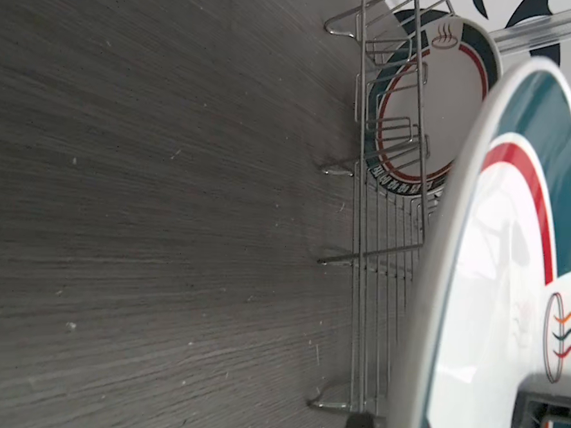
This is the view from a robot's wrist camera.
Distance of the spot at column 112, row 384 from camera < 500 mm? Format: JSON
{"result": true}
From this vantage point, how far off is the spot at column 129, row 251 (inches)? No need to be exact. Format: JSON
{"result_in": 10}
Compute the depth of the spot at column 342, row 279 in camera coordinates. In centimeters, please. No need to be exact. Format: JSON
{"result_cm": 42}
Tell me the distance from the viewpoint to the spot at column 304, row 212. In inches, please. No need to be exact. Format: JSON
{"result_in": 15}
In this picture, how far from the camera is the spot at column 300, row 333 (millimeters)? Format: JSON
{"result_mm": 358}
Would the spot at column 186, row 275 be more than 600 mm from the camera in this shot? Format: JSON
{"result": false}
